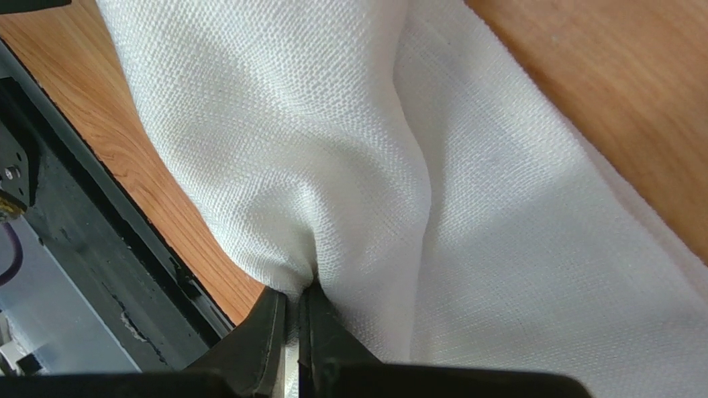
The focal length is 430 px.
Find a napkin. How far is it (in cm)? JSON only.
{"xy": [351, 152], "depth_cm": 10.4}
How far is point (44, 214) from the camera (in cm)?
31.9
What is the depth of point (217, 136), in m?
0.109
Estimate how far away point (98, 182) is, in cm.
27.0
